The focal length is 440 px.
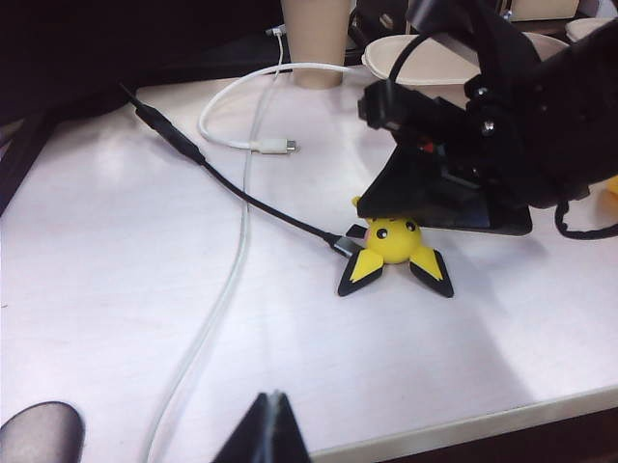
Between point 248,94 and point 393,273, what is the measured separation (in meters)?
0.284

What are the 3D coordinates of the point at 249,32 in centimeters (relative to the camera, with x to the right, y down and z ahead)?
(-6.9, -20.3, 44.6)

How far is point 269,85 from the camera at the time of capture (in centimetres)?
47.4

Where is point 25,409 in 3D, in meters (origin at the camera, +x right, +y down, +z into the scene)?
(-0.136, 0.083, 0.205)

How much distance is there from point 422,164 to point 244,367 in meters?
0.132

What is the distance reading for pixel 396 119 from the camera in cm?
17.1

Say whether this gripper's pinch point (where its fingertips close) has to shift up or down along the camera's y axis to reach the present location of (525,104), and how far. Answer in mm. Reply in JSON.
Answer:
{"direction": "up", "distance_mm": 91}

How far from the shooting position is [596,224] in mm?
291

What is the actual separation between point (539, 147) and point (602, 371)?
4.63 inches

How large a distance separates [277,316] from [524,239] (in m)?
0.165

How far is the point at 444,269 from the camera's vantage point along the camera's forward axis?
254 millimetres

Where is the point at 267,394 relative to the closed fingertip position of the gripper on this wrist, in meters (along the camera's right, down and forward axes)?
(-0.014, 0.040, 0.115)

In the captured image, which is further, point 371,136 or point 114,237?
point 371,136

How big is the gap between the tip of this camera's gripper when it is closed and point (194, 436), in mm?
123

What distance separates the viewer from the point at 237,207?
318 mm

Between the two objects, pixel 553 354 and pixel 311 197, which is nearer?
pixel 553 354

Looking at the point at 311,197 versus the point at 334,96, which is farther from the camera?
the point at 334,96

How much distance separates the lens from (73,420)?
0.658 ft

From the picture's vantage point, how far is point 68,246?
292 millimetres

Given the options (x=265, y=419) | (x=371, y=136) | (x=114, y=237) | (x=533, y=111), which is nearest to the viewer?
(x=265, y=419)

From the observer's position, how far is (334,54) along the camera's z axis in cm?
44.7

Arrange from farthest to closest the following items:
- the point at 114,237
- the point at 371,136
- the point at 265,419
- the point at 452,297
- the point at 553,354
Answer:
the point at 371,136, the point at 114,237, the point at 452,297, the point at 553,354, the point at 265,419

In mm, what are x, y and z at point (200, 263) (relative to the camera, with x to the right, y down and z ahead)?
(-74, 20, 276)

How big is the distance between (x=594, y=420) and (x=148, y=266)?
263mm

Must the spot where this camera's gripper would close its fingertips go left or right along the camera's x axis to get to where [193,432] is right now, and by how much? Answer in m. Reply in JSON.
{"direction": "left", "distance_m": 0.046}

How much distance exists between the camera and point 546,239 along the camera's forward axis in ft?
0.924

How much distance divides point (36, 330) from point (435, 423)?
21.5cm
